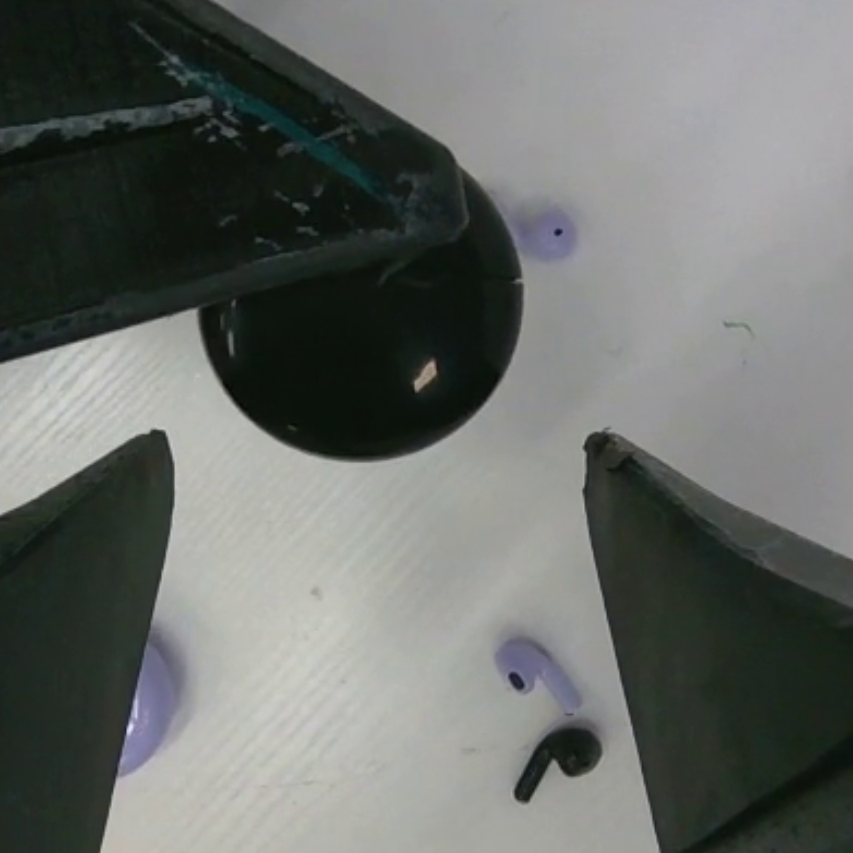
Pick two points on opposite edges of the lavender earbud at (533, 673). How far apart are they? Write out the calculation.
Actual size ~ 3.3 cm
Edge pixels: (502, 642), (575, 714)
Size in the image = sqrt((575 - 502)**2 + (714 - 642)**2) = 103 px
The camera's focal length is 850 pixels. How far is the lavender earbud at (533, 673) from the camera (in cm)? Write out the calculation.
Distance = focal length * actual size / size in the image = 850 * 3.3 / 103 = 27.2 cm
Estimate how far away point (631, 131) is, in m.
0.266
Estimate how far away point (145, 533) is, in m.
0.131
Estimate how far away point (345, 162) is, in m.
0.109
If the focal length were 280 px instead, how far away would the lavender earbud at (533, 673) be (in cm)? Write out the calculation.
Distance = focal length * actual size / size in the image = 280 * 3.3 / 103 = 9.0 cm
